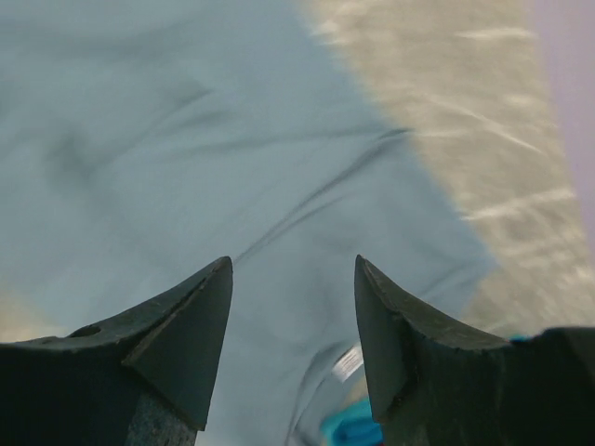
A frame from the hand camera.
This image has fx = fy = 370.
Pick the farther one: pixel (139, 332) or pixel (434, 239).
Comparing pixel (139, 332) with pixel (434, 239), the object at greater depth is pixel (434, 239).
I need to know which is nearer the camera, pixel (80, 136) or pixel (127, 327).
The nearer to the camera, of pixel (80, 136) and pixel (127, 327), is pixel (127, 327).
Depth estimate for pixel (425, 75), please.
The z-distance from the camera to pixel (425, 75) is 28.4 cm.
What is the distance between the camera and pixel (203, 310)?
In this image, the depth of pixel (203, 310) is roughly 10.7 cm.
